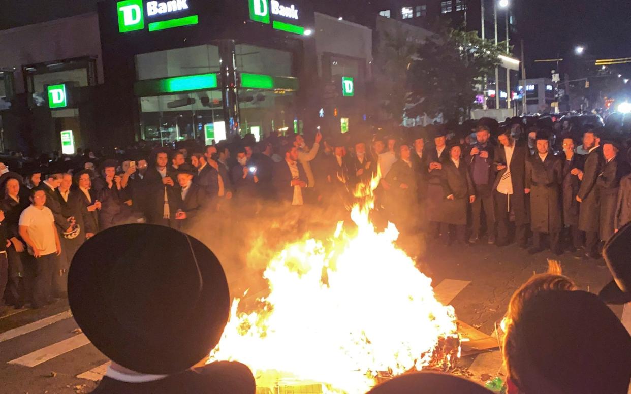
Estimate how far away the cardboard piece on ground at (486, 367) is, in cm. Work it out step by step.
Edges: (467, 370), (504, 370)
Real span: about 34.7 cm
Span in pixels = 504 - 467 = 37 px
Focal length: about 550 px
Distance = focal length * real span / span in pixels = 550 * 34.7 / 37 = 515.8 cm
